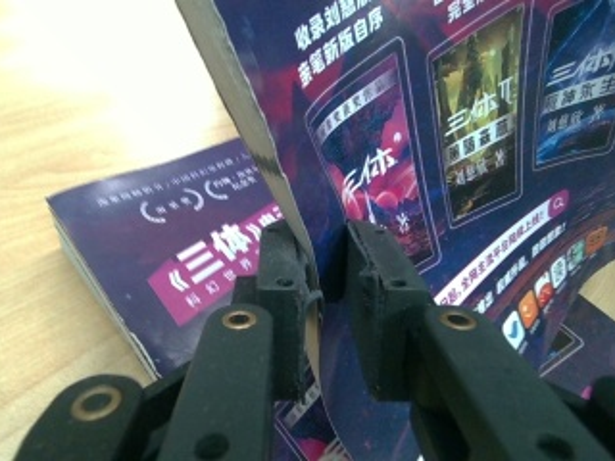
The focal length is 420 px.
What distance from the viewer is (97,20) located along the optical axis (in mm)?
329

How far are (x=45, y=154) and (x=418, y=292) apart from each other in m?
0.23

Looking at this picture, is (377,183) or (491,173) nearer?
(377,183)

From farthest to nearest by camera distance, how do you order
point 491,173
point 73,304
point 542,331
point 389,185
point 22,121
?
1. point 22,121
2. point 542,331
3. point 73,304
4. point 491,173
5. point 389,185

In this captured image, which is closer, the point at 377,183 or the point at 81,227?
the point at 377,183

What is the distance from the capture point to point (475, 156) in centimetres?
13.7

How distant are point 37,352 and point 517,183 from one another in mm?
197

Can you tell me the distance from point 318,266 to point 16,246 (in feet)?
0.54

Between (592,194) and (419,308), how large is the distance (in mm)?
156

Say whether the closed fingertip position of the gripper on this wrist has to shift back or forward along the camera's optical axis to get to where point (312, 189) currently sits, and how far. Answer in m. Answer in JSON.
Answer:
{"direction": "back", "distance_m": 0.024}

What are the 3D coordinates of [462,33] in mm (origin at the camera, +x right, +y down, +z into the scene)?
(38, -49, 105)

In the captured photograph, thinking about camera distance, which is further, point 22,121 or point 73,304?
point 22,121

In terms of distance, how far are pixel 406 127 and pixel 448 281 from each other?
0.224 feet

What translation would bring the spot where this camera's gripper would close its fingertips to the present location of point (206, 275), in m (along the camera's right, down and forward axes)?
(-0.043, 0.011, 0.052)

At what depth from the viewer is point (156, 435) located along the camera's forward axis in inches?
2.38

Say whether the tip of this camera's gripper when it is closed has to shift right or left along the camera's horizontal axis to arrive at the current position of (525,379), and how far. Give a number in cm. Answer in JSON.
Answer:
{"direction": "right", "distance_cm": 2.7}

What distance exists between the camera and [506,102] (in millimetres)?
132

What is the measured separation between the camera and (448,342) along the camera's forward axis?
65mm

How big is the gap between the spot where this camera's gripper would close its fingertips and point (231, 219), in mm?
82

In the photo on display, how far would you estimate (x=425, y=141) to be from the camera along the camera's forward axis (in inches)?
4.66

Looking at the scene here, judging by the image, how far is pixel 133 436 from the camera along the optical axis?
53 mm

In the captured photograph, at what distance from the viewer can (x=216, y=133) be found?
0.888 feet

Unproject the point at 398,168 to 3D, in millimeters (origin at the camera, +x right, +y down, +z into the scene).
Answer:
(24, -17, 115)

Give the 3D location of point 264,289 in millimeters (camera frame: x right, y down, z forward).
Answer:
(-8, 11, 76)

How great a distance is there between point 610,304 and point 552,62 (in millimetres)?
188

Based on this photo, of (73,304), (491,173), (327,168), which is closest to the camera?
(327,168)

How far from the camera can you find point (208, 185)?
0.20 meters
